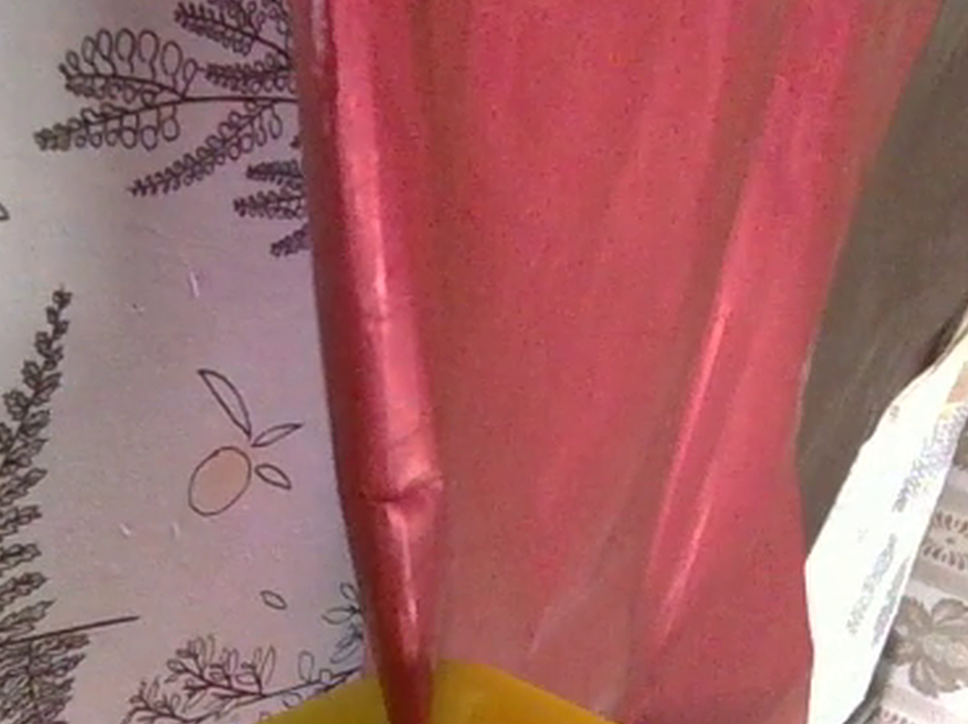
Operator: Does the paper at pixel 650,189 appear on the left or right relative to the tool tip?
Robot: Confirmed: right.
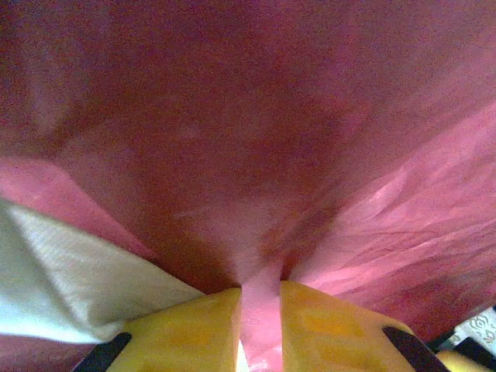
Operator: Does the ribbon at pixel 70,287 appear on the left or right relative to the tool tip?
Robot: Confirmed: left.
